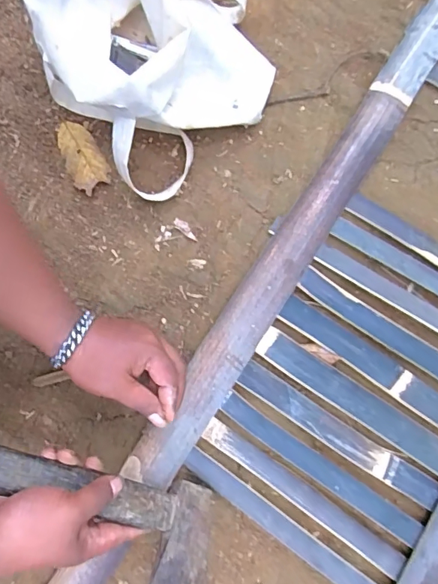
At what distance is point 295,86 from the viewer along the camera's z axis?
1.988 ft

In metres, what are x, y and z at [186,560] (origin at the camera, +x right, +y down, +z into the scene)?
(-0.031, 0.248, 0.439)

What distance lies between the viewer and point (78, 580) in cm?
45.1

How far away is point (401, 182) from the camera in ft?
1.944

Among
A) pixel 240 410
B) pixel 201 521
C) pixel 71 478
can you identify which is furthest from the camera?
pixel 240 410

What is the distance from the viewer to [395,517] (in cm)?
50.0

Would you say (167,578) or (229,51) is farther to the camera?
(229,51)

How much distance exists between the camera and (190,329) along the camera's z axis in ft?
1.767

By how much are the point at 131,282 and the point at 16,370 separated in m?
0.159

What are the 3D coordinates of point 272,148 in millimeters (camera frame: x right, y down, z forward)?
(65, -177, 588)

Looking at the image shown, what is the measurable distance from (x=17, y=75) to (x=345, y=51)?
41.9 cm

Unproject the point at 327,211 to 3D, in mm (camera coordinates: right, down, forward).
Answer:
(124, -93, 555)

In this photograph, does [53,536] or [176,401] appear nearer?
[53,536]

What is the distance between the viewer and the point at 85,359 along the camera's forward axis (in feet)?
1.381

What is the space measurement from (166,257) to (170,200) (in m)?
0.071

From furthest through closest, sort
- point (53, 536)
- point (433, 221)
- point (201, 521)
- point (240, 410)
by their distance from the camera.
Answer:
point (433, 221), point (240, 410), point (201, 521), point (53, 536)

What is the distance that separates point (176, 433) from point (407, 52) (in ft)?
1.750

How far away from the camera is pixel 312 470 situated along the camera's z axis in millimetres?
506

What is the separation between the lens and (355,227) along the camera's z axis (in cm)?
56.5

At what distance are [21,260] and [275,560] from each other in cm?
39.5

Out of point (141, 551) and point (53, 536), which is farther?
point (141, 551)

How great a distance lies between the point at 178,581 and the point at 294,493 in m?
0.147

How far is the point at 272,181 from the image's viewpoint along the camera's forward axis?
22.70 inches
